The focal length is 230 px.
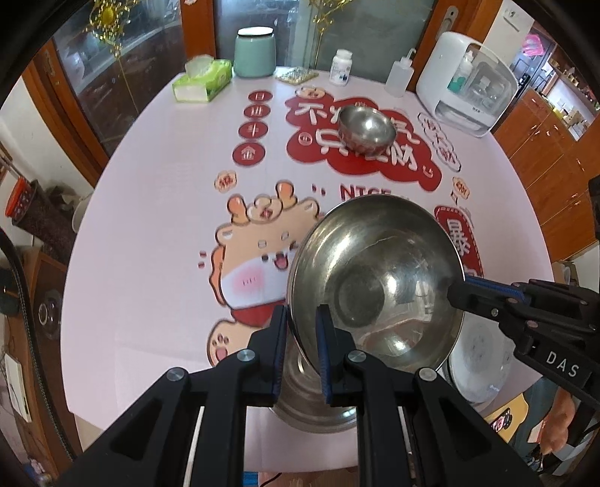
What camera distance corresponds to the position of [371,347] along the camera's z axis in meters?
0.146

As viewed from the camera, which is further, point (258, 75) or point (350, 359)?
point (258, 75)

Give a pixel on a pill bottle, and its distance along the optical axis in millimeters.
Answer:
(341,66), 433 millimeters

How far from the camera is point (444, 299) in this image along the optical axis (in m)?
0.140

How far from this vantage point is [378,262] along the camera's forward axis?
161 mm

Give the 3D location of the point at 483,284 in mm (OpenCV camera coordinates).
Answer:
(122, 21, 115)

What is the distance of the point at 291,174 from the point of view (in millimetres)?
347

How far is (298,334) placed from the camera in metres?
0.112

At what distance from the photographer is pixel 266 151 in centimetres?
36.1

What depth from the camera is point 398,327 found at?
150 millimetres

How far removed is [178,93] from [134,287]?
44.2cm

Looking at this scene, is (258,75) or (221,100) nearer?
(221,100)

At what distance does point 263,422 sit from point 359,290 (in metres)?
0.199

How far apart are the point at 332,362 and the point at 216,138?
41.5cm

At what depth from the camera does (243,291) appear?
0.895ft

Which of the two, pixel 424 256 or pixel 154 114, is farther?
pixel 154 114

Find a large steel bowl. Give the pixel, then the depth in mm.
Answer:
(375, 281), 163 mm

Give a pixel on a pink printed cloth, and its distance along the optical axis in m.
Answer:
(158, 209), 0.301 m

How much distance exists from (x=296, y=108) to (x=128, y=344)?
52.0cm

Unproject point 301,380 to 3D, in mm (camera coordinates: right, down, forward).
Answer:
(3, 103, 168)

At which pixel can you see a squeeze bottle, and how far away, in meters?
(398,76), 0.454 meters

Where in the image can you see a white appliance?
[469, 82]

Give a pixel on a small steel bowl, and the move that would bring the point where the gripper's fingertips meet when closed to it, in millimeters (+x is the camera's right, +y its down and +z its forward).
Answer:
[367,128], offset (128, -267, 240)
